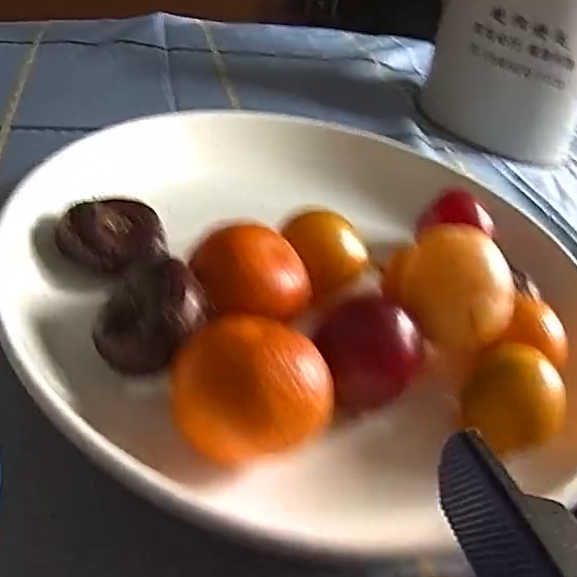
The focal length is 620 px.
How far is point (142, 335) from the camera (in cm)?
19.1
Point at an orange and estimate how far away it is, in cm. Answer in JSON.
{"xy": [251, 386], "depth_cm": 16.2}
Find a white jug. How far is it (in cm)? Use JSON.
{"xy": [525, 28], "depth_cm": 38.7}
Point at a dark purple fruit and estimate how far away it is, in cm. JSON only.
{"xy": [156, 305], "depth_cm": 19.3}
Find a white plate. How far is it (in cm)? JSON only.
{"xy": [357, 491], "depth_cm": 18.2}
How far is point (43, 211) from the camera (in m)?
0.243
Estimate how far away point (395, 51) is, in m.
0.598
